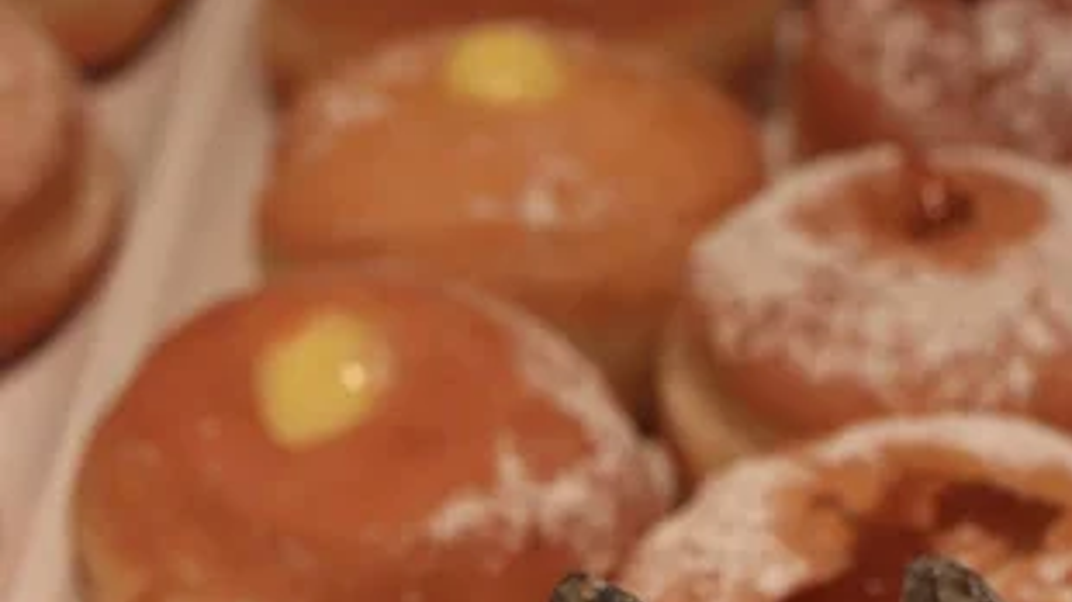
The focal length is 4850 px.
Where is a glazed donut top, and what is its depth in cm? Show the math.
Location: (371, 444)
Edge pixels: (102, 423), (662, 472)
Span in the image = sqrt((662 - 102)^2 + (472 - 423)^2) = 562 px
Actual span ≈ 8.2 cm
Depth = focal length * actual span / span in the image = 4850 * 8.2 / 562 = 70.8 cm
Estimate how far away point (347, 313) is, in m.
0.72
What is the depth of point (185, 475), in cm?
70.2
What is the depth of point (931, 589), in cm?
58.1
